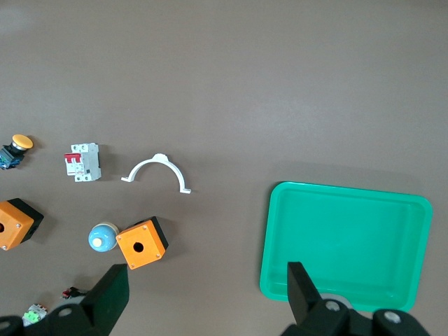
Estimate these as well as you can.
Could a parallel gripper set to 800 mm close around the green tray? Yes or no?
Answer: Yes.
Please tell me the depth of the green tray as seen from the camera. (Unit: millimetres) Number only.
Answer: 589
